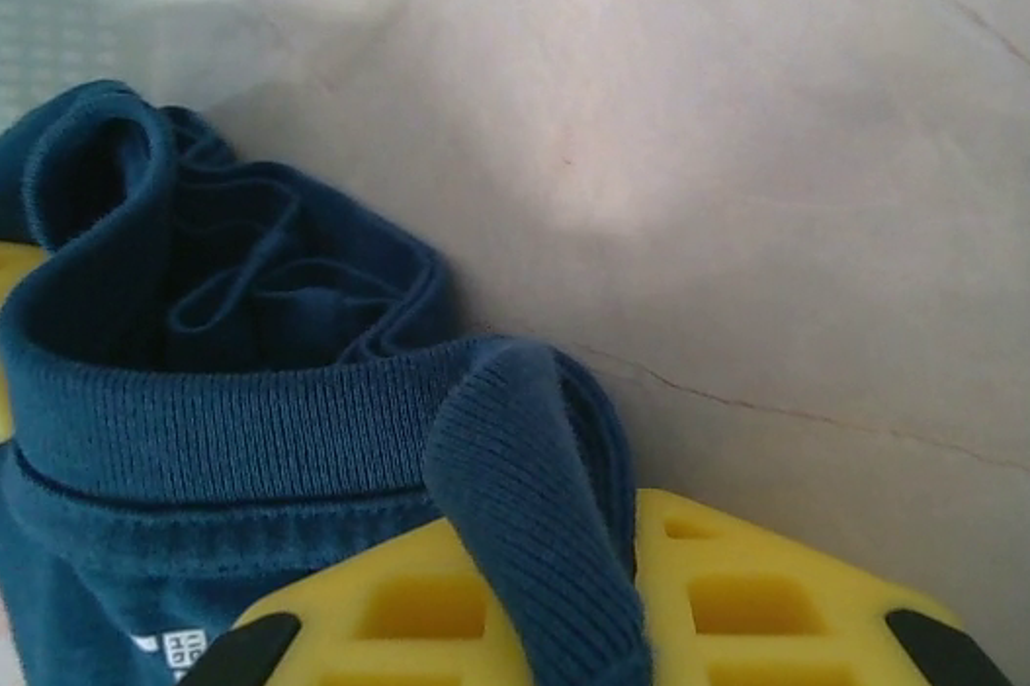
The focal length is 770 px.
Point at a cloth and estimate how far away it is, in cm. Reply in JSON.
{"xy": [249, 389], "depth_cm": 9.3}
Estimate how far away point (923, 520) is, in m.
0.079
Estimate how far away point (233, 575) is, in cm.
9.7
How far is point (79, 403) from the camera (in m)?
0.093
